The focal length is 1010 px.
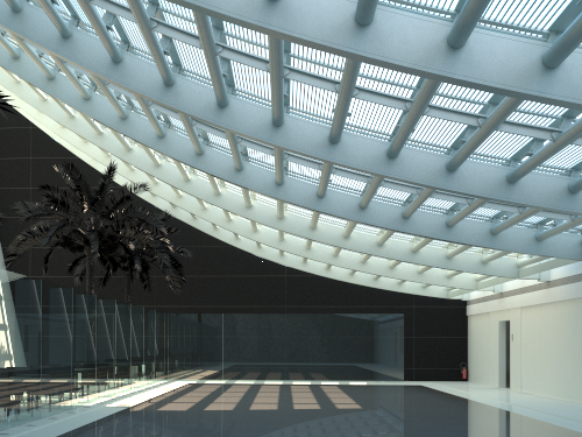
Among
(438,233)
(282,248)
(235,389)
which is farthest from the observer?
(282,248)

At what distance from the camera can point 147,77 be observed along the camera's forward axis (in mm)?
16897

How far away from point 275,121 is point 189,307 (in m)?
25.5

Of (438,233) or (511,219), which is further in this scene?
(438,233)

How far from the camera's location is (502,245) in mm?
22713

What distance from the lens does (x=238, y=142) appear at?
19967mm

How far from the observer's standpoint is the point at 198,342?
39.7 meters

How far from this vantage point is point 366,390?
1288 inches

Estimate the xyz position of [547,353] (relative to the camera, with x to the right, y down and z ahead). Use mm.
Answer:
(7101, 3796, 28916)

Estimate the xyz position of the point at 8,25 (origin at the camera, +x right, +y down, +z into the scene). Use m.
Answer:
(-4.72, -3.23, 17.00)

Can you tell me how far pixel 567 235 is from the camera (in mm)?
22739

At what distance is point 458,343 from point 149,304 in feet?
41.0

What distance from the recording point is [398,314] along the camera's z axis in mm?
39923

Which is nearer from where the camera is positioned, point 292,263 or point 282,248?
point 282,248

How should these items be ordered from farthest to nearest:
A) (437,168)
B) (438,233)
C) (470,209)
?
(438,233) > (470,209) > (437,168)

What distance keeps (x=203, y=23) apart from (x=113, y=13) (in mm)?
2053

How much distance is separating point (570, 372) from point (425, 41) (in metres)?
17.8

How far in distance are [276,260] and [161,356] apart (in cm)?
645

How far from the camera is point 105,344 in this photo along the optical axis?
25.7m

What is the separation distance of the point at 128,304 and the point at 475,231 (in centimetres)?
1142

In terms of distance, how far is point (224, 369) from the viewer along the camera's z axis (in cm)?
3959

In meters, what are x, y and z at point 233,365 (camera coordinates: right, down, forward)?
(-2.26, 5.77, 39.61)

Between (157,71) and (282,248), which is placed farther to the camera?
(282,248)
